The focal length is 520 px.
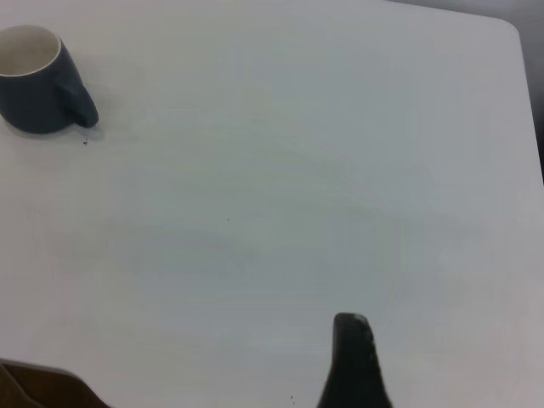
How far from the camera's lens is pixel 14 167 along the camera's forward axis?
1.822 ft

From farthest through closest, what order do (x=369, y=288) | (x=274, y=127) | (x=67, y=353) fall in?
(x=274, y=127) → (x=369, y=288) → (x=67, y=353)

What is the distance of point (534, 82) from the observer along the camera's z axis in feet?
2.712

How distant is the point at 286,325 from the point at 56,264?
0.227m

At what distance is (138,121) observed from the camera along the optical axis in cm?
59.8

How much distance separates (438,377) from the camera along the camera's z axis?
46.6 cm

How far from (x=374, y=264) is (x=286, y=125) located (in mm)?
197

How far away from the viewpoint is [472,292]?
51.1 centimetres

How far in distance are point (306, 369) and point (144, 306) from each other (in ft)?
0.525

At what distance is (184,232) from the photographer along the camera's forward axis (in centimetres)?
52.7

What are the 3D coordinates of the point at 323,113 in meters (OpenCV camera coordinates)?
(0.067, -0.114, 0.621)

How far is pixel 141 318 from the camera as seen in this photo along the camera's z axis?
478 mm

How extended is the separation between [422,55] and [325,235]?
308 millimetres

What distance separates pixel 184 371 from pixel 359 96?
384 mm

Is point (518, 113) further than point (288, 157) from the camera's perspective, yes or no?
Yes

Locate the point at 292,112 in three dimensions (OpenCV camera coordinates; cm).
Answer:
(3.0, -11.5, 61.9)

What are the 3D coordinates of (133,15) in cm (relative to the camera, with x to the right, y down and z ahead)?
(-17.7, -25.5, 68.9)

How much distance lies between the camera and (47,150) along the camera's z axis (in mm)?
570

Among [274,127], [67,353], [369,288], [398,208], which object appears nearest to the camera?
[67,353]

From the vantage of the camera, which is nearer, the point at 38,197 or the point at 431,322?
the point at 431,322

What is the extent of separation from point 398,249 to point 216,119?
0.255 meters

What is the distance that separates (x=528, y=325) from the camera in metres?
0.497

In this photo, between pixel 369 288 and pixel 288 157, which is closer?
pixel 369 288
